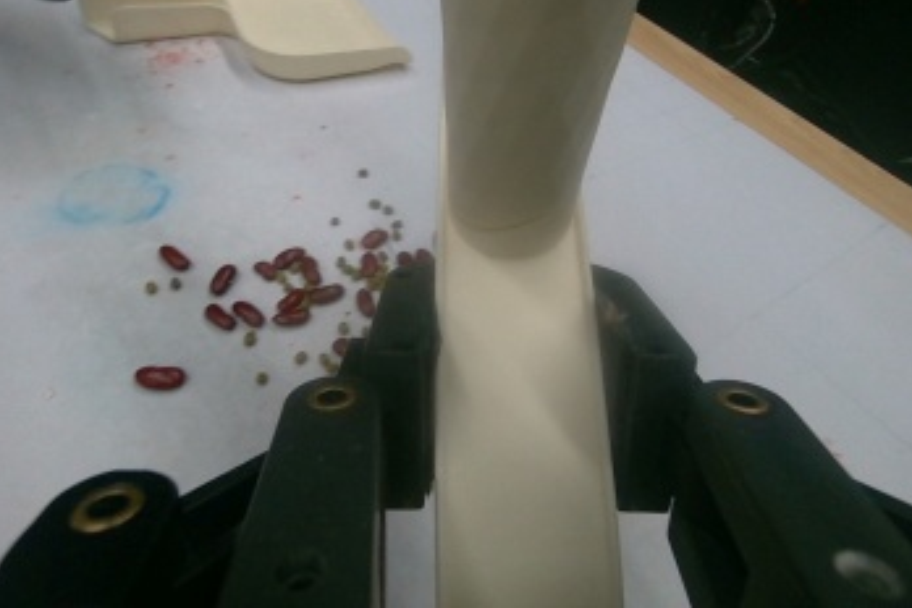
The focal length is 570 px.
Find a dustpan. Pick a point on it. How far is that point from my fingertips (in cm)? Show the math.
Where the fingertips would meet: at (505, 326), depth: about 11.2 cm
Dustpan: at (313, 38), depth: about 39.4 cm
Ahead = object depth - fingertip depth = 39.4 - 11.2 = 28.2 cm
Right of the fingertips: about -11.1 cm
Down from the fingertips: about -18.4 cm
Total distance = sqrt(ahead^2 + right^2 + down^2) = sqrt(28.2^2 + (-11.1)^2 + (-18.4)^2) = 35.5 cm
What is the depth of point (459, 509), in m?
0.078
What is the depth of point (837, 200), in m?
0.363
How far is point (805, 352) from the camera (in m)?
0.275
